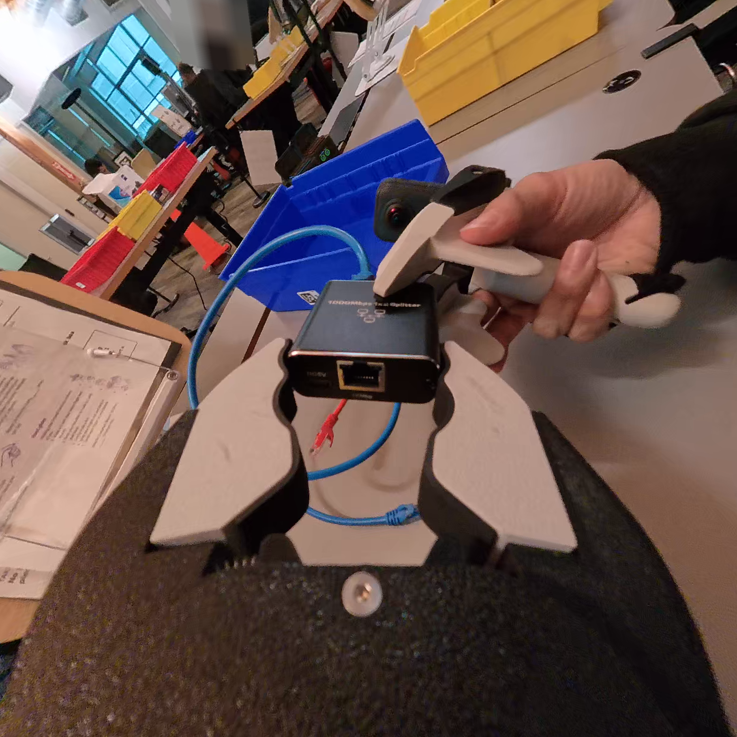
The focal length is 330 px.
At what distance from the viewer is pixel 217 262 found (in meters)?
3.36

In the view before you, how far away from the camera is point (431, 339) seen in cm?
11.4

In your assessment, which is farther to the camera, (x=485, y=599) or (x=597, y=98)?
(x=597, y=98)

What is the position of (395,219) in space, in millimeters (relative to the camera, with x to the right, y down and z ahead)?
(20, -115, 253)

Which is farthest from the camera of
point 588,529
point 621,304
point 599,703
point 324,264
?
point 324,264

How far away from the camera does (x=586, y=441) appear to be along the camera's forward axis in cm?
22.5

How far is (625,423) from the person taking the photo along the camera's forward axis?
219 mm

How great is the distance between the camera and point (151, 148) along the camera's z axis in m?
4.88

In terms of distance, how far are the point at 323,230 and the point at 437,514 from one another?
0.21m

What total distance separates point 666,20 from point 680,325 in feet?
1.49

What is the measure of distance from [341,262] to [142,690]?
0.35 m

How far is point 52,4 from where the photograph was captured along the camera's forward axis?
482.6 centimetres

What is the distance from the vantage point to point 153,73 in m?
4.90

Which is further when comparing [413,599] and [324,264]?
[324,264]

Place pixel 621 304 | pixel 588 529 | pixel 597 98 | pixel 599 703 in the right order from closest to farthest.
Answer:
pixel 599 703
pixel 588 529
pixel 621 304
pixel 597 98

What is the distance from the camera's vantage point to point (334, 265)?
1.179 feet

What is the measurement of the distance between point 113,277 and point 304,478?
1.80m

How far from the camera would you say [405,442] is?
30.0 cm

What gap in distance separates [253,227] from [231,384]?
20.35 inches

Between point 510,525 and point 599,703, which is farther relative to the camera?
point 510,525

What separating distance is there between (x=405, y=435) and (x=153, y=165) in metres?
5.13

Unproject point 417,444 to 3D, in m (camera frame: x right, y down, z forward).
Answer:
(0.043, 0.069, 0.293)

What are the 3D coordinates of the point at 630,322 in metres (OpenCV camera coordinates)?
(0.134, -0.023, 0.170)
